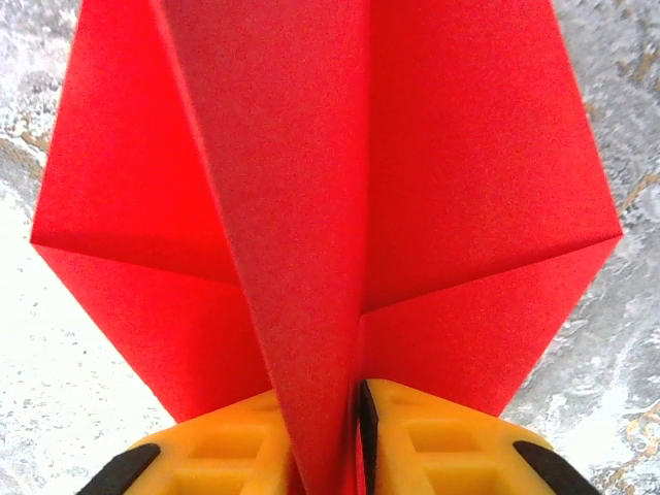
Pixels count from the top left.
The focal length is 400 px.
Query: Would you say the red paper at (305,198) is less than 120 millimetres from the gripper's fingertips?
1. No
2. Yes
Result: 2.
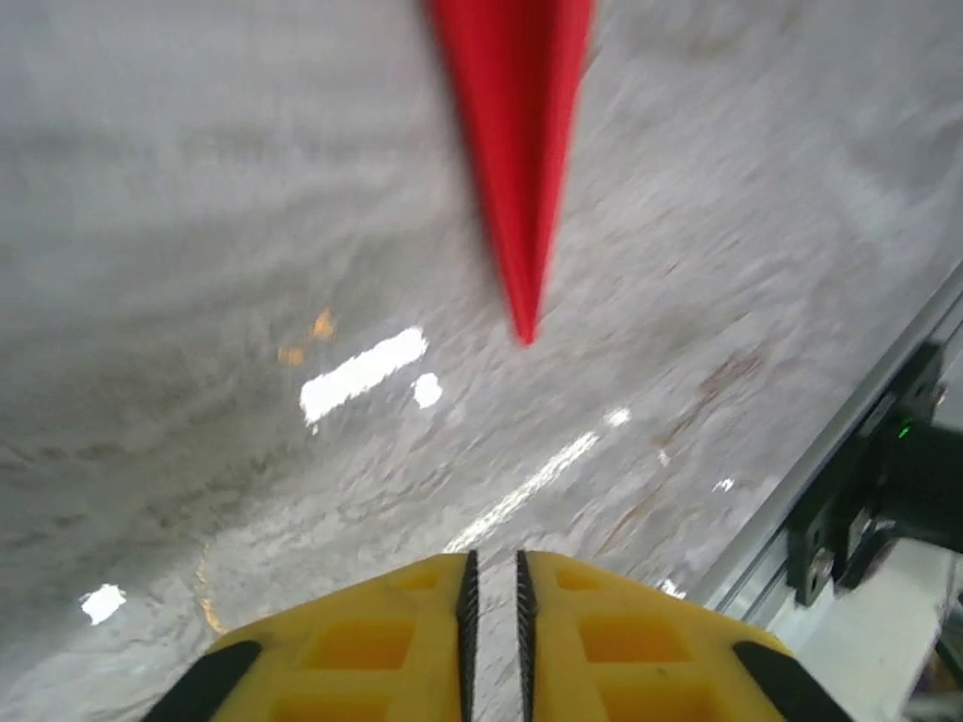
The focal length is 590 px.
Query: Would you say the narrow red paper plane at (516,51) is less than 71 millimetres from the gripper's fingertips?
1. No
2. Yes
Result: 1.
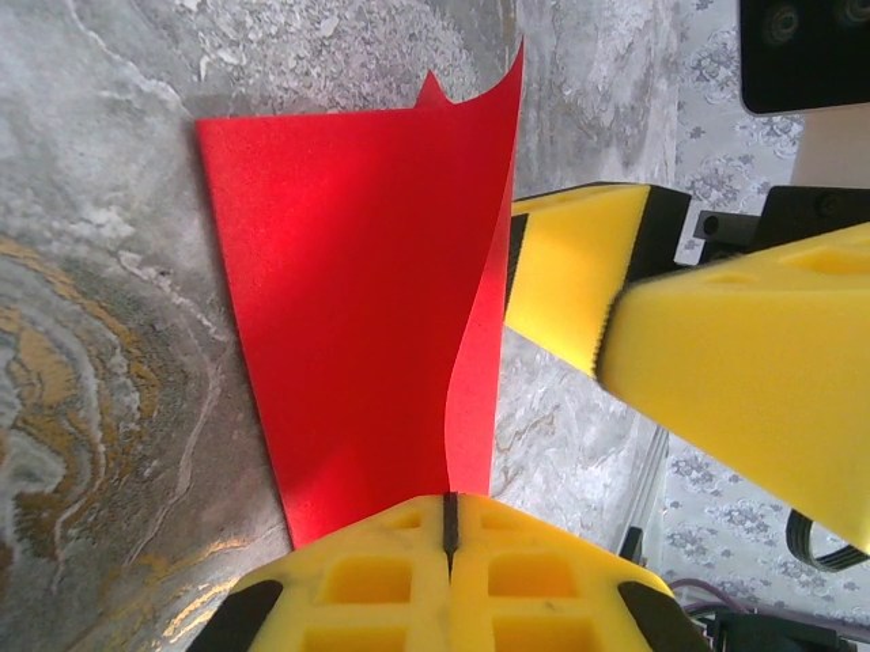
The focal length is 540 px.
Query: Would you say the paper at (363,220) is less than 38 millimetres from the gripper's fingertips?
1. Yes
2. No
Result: 2.
